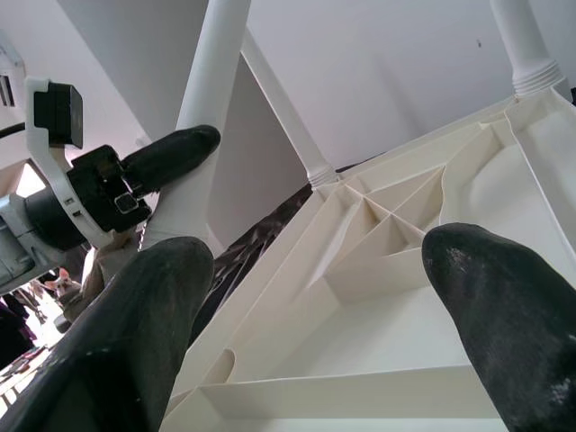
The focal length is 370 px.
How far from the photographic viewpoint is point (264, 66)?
596mm

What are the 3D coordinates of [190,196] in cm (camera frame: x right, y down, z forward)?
(-7.5, -0.9, 27.4)

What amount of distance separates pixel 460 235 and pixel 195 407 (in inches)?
9.10

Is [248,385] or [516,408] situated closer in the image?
[516,408]

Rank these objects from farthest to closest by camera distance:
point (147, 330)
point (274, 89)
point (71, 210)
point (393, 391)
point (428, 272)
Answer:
point (274, 89), point (71, 210), point (393, 391), point (428, 272), point (147, 330)

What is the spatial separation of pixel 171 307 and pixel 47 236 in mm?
218

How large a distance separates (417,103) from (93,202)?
2.026 feet

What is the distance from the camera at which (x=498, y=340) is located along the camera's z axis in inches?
2.78

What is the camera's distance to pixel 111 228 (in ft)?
0.82

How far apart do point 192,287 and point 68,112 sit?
0.20 m

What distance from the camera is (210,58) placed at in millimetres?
295

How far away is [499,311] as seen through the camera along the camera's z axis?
0.229 feet

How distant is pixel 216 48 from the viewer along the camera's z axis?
29.9 centimetres

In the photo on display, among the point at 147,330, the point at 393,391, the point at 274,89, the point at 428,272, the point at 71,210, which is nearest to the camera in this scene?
the point at 147,330

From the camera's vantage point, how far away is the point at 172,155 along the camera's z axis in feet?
0.83

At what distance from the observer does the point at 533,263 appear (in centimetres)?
6.9

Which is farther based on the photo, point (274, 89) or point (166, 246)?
point (274, 89)

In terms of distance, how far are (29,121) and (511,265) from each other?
257mm

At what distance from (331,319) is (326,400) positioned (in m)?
0.11

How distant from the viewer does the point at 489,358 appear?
0.07m

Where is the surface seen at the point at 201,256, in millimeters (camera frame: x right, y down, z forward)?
(-23, 13, 95)

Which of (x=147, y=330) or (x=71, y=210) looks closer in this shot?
(x=147, y=330)

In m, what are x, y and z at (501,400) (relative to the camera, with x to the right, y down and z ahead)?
(0.043, 0.039, 0.071)
